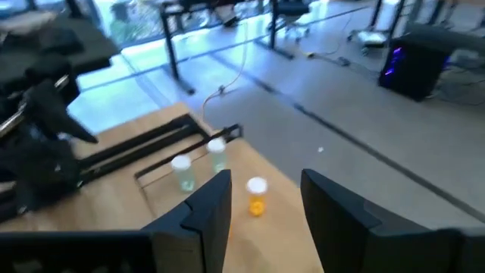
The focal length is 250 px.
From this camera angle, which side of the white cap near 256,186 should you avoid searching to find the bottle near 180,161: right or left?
right

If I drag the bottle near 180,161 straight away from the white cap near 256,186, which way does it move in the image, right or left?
left

